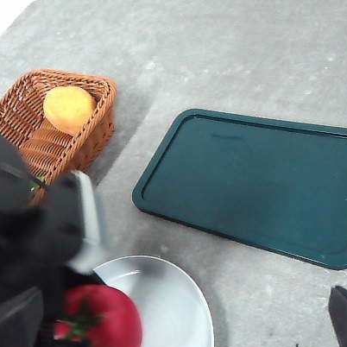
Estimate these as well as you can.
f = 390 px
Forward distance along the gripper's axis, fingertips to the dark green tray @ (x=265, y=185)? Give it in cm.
30.4

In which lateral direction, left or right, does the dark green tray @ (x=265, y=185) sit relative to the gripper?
right

